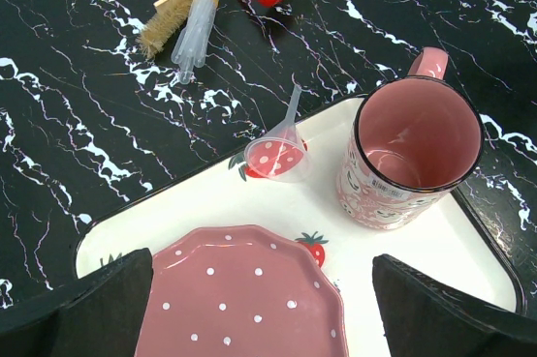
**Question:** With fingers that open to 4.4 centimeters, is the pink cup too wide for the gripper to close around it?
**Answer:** Yes.

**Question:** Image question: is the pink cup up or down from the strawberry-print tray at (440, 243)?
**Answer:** up

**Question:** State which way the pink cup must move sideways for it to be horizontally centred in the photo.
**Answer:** left

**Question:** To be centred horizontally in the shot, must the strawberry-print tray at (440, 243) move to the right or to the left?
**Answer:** left

